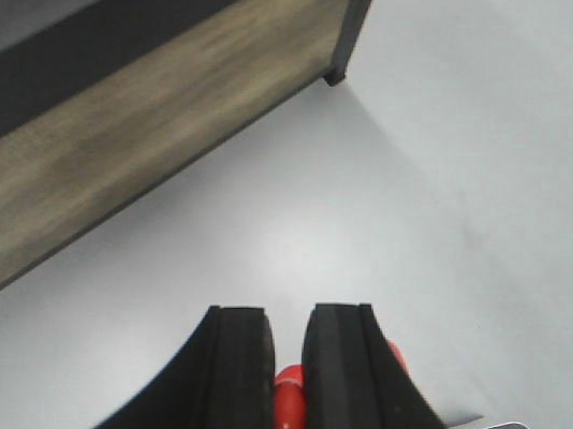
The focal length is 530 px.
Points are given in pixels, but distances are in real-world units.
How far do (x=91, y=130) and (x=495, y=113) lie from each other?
93.8 centimetres

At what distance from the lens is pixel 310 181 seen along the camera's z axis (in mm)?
1167

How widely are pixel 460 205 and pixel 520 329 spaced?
0.937 feet

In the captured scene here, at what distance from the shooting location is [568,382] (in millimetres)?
1087

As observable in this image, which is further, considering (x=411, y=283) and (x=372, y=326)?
(x=411, y=283)

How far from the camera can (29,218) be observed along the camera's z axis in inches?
31.79

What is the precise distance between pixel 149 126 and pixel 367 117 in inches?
22.84

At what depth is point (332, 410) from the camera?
86 mm

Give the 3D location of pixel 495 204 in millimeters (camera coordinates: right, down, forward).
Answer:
(465, -23, 1188)

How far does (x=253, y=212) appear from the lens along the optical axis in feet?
3.725

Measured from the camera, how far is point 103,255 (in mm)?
1081

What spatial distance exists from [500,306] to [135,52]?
0.912m

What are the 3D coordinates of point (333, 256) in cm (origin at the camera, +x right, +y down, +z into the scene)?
(9.8, 9.0, 112.4)

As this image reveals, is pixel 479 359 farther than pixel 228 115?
Yes

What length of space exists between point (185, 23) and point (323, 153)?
26.25 inches

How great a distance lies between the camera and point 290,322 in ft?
3.538

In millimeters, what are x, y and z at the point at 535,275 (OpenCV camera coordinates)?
(534, 130, 1146)

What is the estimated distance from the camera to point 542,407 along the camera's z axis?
1.068 meters

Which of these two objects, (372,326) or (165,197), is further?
(165,197)

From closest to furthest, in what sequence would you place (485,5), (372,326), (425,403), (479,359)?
(425,403), (372,326), (479,359), (485,5)

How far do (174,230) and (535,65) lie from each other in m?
0.957

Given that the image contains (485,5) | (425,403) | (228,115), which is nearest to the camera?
(425,403)

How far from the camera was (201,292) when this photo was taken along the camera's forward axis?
1.079 metres
